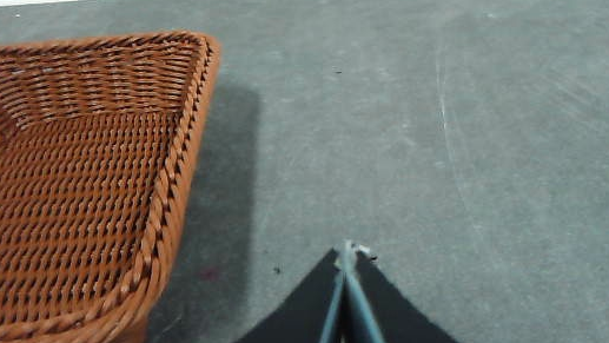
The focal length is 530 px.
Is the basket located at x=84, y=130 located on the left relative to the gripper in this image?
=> Yes
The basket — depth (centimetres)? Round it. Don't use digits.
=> Thirty-nine centimetres
